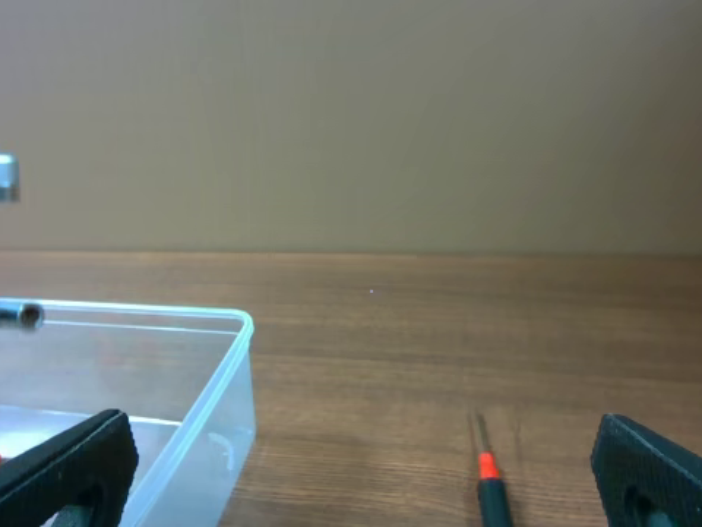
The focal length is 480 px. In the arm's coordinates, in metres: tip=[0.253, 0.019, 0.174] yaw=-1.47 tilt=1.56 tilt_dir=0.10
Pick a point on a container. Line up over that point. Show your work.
Container: pixel (8, 385)
Spot straight below the gripper: below the image
Error right in the image ≈ -0.289 m
Error up in the image ≈ 0.222 m
Image right, in the arm's axes = (cos(yaw), sin(yaw)) = (cos(-1.47), sin(-1.47)) = (0.101, -0.995)
Image up, in the arm's axes = (-sin(yaw), cos(yaw)) = (0.995, 0.101)
Move = error right · image right + error up · image up = -0.289 · (0.101, -0.995) + 0.222 · (0.995, 0.101) = (0.192, 0.310) m
New position = tip + move = (0.253, 0.019) + (0.192, 0.310) = (0.445, 0.329) m
Length of the move = √(0.192² + 0.310²) = 0.365 m
Already lined up (within 0.02 m)? 0.365 ≥ 0.02, so no
